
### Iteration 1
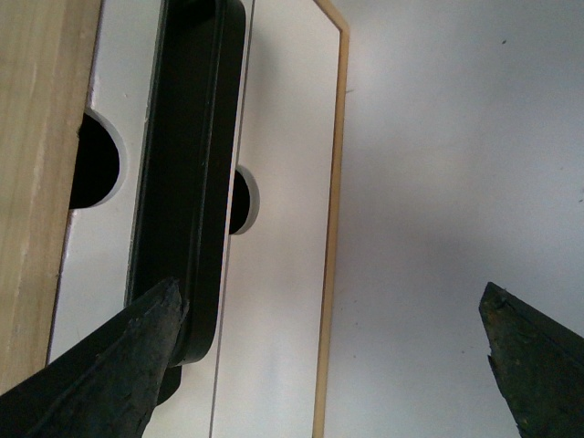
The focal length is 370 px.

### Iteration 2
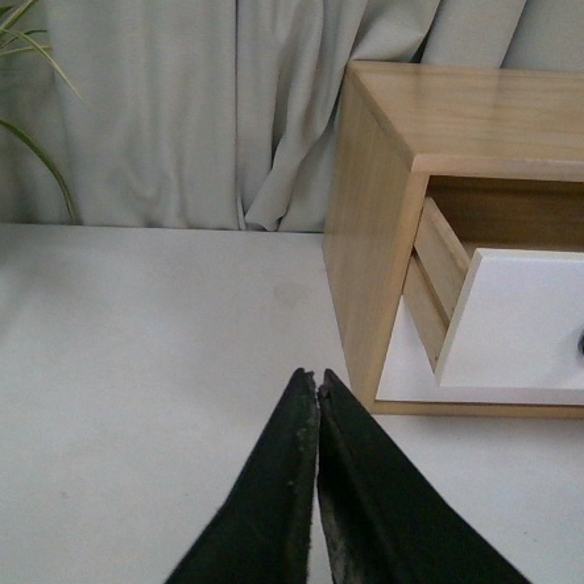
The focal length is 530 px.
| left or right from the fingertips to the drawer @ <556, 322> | Right. |
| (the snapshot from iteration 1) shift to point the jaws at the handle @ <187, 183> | 0.051 meters left; 0.010 meters up. |
